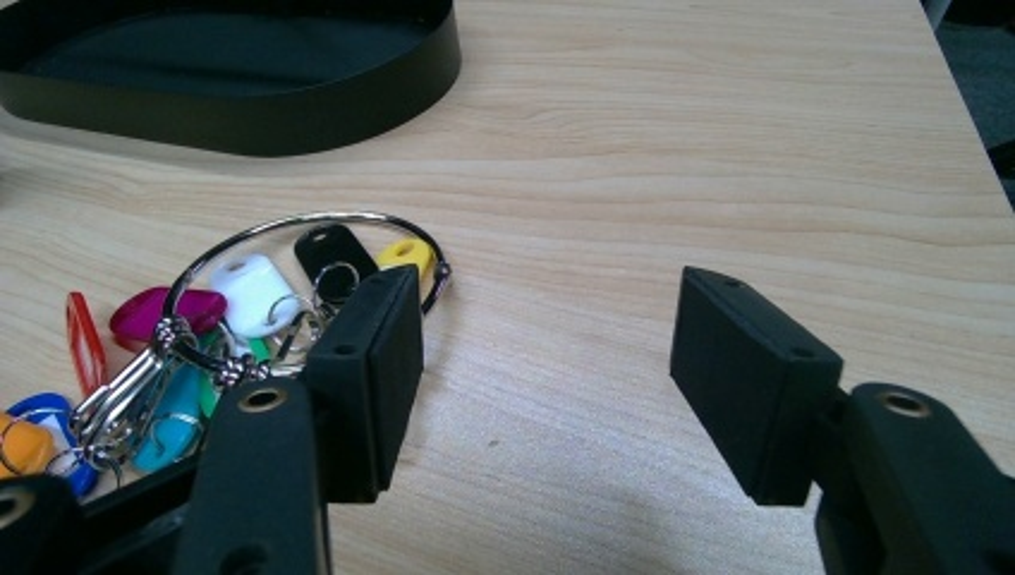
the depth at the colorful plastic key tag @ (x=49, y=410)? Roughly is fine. 15 centimetres
